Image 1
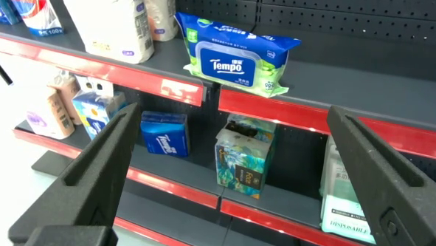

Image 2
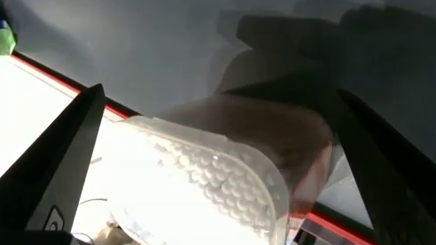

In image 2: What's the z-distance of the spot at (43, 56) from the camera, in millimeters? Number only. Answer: 287
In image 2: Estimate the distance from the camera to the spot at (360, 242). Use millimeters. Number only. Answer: 168
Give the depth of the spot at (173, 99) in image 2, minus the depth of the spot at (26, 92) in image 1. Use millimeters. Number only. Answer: -471
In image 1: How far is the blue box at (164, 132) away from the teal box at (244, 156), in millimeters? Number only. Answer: 243
